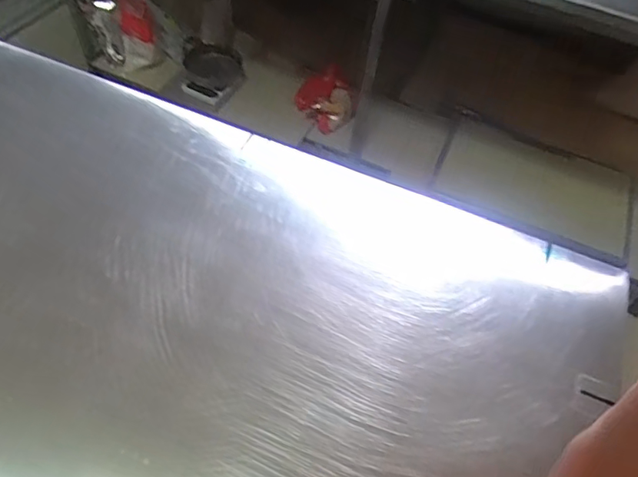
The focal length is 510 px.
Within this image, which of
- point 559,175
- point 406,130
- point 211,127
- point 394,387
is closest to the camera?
point 394,387

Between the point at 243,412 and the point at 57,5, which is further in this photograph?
the point at 57,5

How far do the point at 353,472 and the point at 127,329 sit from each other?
10.73 inches

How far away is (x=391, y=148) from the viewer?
6.005ft

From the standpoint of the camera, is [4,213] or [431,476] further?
[4,213]

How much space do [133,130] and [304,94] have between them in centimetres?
105.6

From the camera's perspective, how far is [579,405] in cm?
52.2

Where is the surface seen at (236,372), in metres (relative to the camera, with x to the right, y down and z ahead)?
(-0.084, 0.136, 0.514)

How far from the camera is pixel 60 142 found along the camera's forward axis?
27.17 inches

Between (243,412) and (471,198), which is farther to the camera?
(471,198)

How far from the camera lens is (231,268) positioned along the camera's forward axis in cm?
59.0

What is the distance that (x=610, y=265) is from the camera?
4.855 ft

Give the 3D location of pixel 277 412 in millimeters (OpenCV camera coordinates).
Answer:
(-41, 170, 495)

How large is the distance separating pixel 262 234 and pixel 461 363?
27.5 centimetres

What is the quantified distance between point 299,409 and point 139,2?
5.784 feet

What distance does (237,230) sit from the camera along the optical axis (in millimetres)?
624

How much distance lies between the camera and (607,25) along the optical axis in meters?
1.02

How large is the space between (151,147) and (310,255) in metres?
0.28

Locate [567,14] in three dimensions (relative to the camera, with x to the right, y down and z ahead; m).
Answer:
(0.506, -0.455, 1.034)

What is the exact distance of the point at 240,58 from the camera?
188.5 centimetres

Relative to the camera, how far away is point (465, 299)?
1.921 ft

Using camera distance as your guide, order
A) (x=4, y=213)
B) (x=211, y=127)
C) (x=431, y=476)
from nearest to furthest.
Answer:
(x=431, y=476) < (x=4, y=213) < (x=211, y=127)

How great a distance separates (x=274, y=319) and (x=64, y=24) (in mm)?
1778
